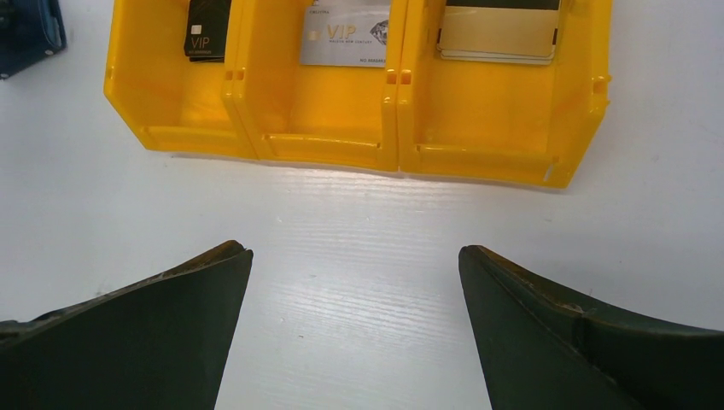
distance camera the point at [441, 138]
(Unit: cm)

around 30.5cm

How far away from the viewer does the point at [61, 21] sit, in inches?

around 16.2in

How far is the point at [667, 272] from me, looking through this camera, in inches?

around 10.5in

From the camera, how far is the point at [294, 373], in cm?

around 33.6cm

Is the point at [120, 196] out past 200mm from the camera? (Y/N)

Y

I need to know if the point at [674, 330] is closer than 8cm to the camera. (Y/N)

Y

